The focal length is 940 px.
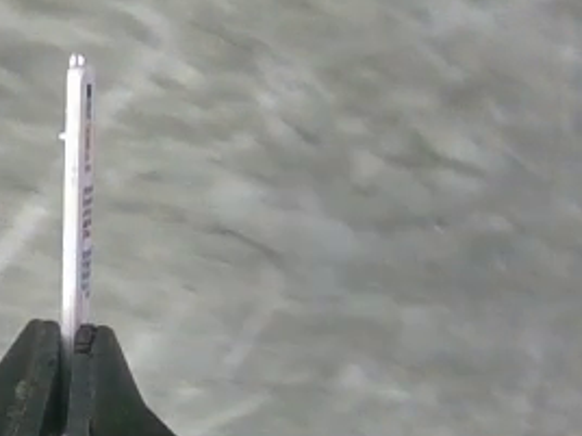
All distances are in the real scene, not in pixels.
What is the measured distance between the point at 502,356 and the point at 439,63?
94 millimetres

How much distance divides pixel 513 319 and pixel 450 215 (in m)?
0.039

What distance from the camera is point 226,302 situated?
0.291 meters

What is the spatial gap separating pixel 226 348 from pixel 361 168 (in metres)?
0.069

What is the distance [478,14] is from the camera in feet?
0.980

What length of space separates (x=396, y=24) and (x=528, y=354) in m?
0.111

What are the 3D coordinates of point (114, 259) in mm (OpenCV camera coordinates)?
(-54, 12, 281)

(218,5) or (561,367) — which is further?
(561,367)

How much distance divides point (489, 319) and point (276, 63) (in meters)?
0.104

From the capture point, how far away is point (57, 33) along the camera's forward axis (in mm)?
270

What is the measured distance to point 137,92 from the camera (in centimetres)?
27.7

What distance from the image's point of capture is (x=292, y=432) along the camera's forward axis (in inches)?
11.83

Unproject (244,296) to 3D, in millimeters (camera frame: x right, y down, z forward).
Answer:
(-15, 24, 292)

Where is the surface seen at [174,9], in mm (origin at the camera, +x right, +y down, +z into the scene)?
(-35, -62, 277)

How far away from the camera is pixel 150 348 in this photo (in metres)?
0.287

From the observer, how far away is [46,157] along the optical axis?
27.3 centimetres

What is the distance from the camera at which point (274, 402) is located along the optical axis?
0.977ft

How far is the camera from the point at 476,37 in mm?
299

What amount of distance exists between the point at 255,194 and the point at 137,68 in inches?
2.04
